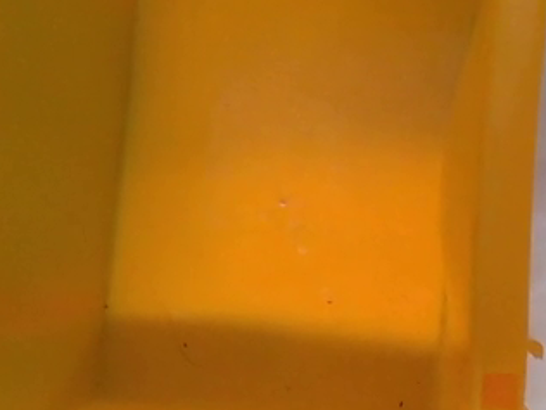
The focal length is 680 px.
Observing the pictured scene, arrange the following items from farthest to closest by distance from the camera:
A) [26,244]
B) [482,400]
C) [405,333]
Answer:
1. [405,333]
2. [26,244]
3. [482,400]

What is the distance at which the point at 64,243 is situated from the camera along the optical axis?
18.3 centimetres

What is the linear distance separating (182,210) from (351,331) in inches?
2.39

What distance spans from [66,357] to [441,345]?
0.10 metres

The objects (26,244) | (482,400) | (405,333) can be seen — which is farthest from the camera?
(405,333)

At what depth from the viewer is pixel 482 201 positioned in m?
0.12

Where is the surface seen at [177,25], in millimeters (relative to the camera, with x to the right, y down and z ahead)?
(-27, -52, 210)

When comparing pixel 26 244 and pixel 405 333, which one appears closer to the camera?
pixel 26 244

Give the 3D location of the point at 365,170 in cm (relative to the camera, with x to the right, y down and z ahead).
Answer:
(2.7, -1.0, 19.4)

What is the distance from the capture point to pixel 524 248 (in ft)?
0.37

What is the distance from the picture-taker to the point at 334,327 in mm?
192

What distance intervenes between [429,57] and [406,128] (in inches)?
0.83

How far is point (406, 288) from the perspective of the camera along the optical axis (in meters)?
0.19

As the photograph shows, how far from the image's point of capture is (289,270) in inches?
7.74

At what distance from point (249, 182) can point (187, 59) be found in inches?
1.60

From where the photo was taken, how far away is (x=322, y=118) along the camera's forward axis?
7.80 inches

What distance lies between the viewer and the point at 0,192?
15.7 cm

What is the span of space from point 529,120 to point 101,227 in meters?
0.13

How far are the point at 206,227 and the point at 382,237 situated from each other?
0.169 ft

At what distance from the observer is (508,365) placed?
0.365 feet

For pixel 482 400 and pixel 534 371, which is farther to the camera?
pixel 534 371

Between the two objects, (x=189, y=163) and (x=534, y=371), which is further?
(x=189, y=163)

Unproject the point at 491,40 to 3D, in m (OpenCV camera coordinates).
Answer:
(0.039, -0.029, 0.120)
